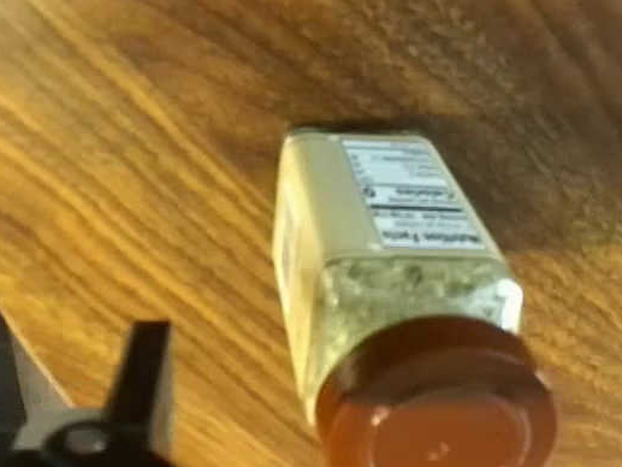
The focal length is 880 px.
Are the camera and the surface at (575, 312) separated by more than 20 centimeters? Yes
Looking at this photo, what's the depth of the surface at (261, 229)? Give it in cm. 25.9 centimeters
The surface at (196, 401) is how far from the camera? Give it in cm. 28.9 centimeters
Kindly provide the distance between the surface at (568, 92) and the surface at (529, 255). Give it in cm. 5.3 centimeters
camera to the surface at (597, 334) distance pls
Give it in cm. 29.7 centimeters
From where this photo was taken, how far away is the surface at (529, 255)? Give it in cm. 27.7 centimeters
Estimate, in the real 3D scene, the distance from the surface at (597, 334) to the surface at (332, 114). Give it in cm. 12.2 centimeters
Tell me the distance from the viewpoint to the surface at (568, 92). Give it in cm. 25.1 centimeters
